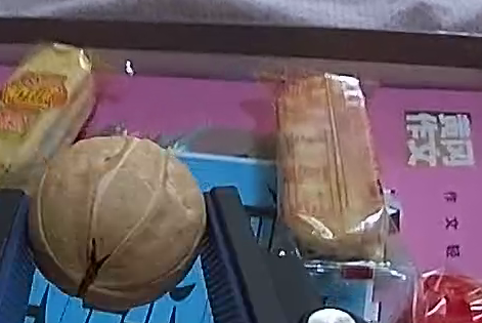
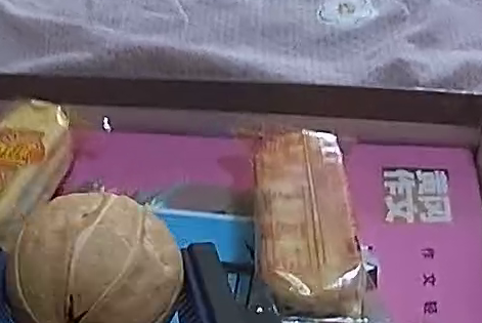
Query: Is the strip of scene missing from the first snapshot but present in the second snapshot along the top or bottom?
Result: Top
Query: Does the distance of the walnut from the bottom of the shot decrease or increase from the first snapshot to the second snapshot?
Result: Decrease
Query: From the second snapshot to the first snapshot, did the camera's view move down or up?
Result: Down
